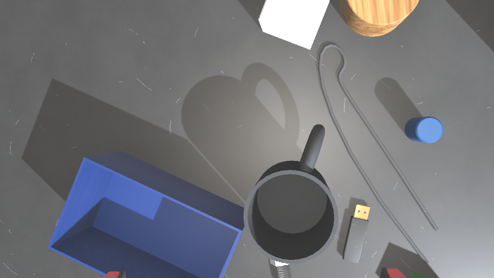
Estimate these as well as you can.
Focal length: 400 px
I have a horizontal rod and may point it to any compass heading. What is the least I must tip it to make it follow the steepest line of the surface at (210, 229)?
Roughly 0°
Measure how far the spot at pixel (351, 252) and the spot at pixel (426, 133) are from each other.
Roughly 12.2 cm
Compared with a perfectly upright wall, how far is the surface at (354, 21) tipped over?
Roughly 0°
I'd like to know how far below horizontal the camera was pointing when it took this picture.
Roughly 83°
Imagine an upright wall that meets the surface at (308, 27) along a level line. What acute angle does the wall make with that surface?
Roughly 90°
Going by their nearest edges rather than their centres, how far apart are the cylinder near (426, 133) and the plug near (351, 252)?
Roughly 6.9 cm
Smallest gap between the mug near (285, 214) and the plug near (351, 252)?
Roughly 2.1 cm
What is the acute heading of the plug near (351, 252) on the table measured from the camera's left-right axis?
Roughly 78°
